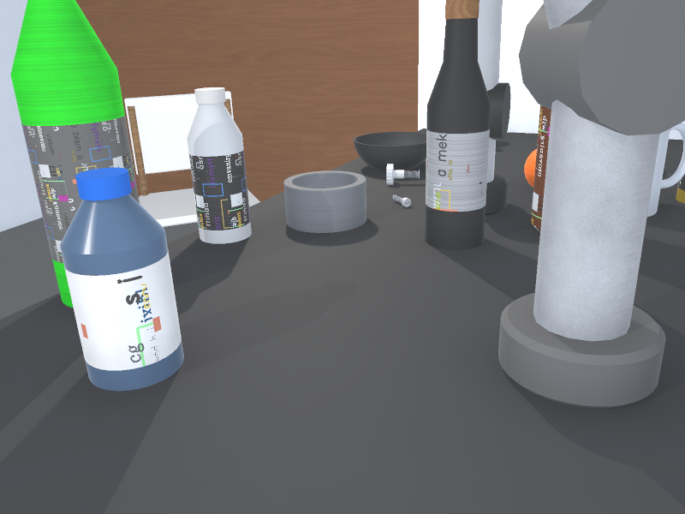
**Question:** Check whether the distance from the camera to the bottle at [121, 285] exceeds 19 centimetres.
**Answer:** Yep

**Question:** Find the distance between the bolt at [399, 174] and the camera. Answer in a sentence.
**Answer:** The bolt at [399, 174] is at a depth of 83.3 centimetres.

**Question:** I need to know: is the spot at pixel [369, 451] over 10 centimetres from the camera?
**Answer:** Yep

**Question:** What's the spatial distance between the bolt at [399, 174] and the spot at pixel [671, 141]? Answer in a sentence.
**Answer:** The bolt at [399, 174] and the spot at pixel [671, 141] are 56.4 centimetres apart.

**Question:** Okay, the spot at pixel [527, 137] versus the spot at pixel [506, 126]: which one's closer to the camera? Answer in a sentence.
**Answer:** The nearer to the camera, of the spot at pixel [527, 137] and the spot at pixel [506, 126], is the spot at pixel [506, 126].

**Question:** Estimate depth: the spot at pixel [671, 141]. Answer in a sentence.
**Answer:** The picture puts the spot at pixel [671, 141] at a depth of 106.0 centimetres.

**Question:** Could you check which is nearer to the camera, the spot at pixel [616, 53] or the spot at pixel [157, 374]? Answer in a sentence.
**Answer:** Checking the spot at pixel [616, 53] against the spot at pixel [157, 374], the one with less depth is the spot at pixel [616, 53].

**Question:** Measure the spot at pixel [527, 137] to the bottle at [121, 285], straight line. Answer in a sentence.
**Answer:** Measured in 3D, the distance from the spot at pixel [527, 137] to the bottle at [121, 285] is 96.8 centimetres.

